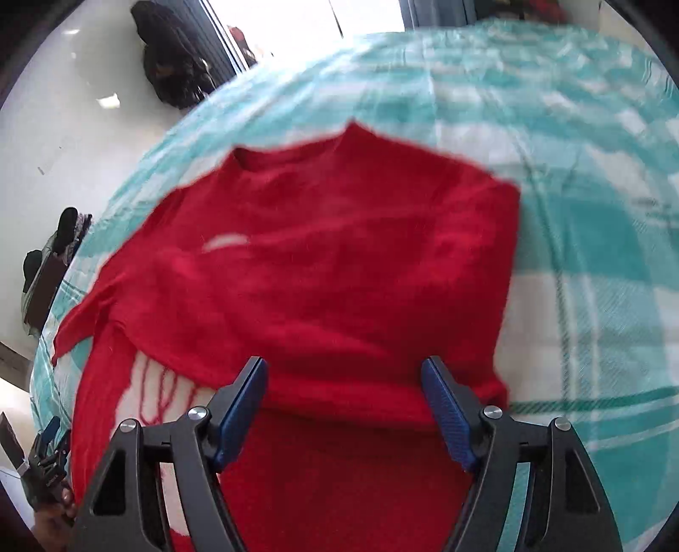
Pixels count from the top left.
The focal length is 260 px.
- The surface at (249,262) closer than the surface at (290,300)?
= No
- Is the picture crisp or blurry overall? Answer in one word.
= Blurry
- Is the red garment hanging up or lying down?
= The red garment is lying down on the checked cloth.
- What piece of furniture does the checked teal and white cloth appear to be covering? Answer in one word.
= Bed
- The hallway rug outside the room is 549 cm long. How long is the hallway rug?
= The hallway rug is 549 cm long.
